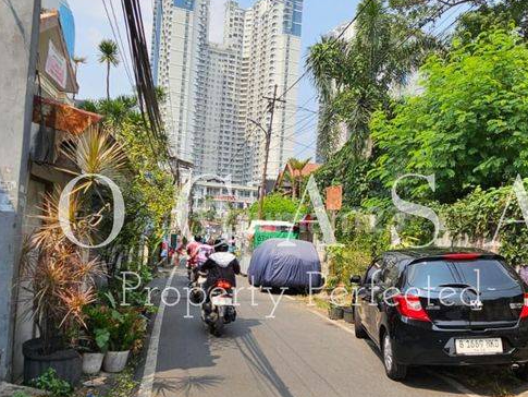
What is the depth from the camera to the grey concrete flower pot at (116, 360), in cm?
627.7
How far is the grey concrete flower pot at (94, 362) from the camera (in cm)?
601.2
